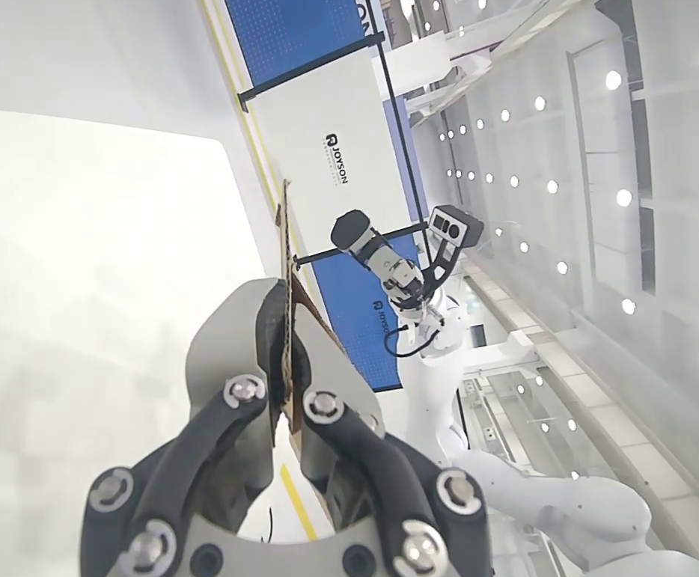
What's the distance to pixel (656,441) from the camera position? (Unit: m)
4.745 m
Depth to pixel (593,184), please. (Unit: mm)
5131 mm
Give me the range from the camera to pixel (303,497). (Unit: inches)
86.8 in
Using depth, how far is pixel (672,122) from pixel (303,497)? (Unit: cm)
492.7 cm
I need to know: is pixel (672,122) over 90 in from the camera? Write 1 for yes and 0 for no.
1
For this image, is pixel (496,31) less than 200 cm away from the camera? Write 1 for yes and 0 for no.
0
